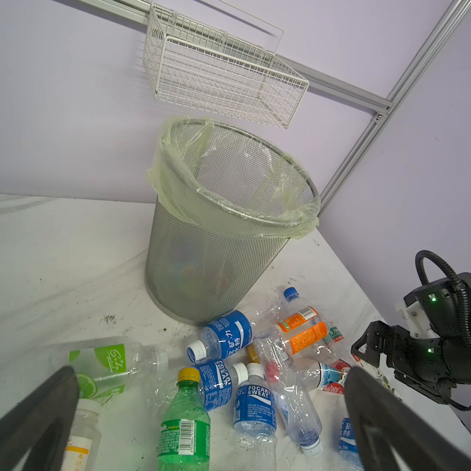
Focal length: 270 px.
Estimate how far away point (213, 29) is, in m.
0.50
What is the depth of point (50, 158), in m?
0.58
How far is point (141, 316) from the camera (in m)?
0.49
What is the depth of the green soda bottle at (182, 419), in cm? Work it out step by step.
Actual size: about 5.6 cm
Edge pixels: (163, 419), (209, 420)
Size in the image = sqrt((209 - 163)^2 + (420 - 419)^2) = 46 px
Depth = focal length * actual size / size in the image = 270 * 5.6 / 46 = 32.9 cm
